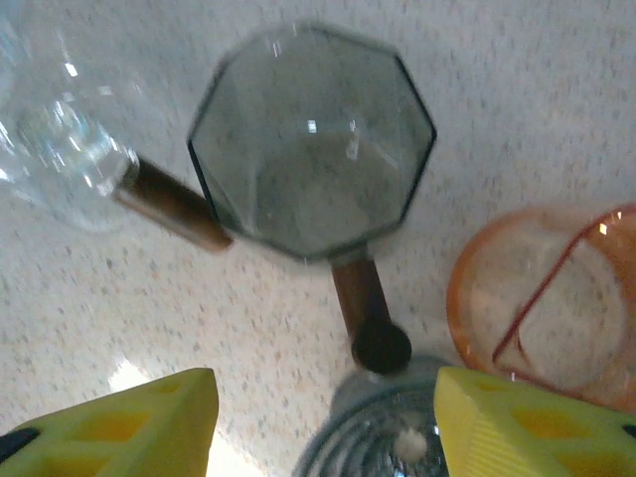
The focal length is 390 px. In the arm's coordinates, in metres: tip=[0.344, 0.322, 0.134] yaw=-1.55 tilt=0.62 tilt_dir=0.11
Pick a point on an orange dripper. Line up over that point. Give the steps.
Orange dripper: pixel (542, 308)
Going straight down, the gripper lands at: (338, 340)
Offset right in the picture ~ 0.109 m
Offset up in the picture ~ 0.016 m
Picture right, in the arm's axes = (cos(yaw), sin(yaw)) = (cos(-1.55), sin(-1.55)) = (0.021, -1.000)
Picture up, in the arm's axes = (-sin(yaw), cos(yaw)) = (1.000, 0.021)
Move = offset right * picture right + offset up * picture up = 0.109 * (0.021, -1.000) + 0.016 * (1.000, 0.021) = (0.018, -0.109) m
Target = tip + move = (0.344, 0.322) + (0.018, -0.109) = (0.362, 0.213) m
Length of the move = sqrt(0.018**2 + (-0.109)**2) = 0.110 m
Lined up already (within 0.02 m)? 0.110 >= 0.02, so no
